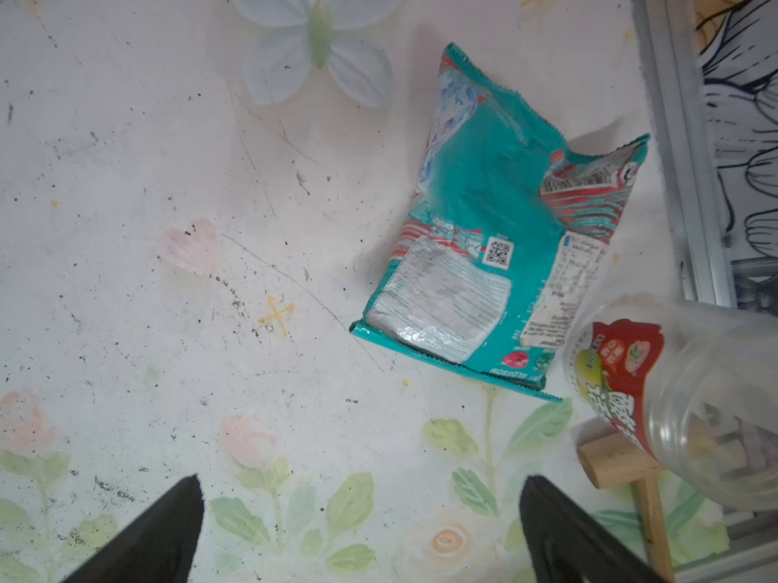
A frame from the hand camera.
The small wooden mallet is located 7.9 in from the end effector's fingertips.
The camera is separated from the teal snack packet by 6.2 in.
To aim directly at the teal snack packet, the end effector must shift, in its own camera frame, up.
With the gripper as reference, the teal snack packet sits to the right.
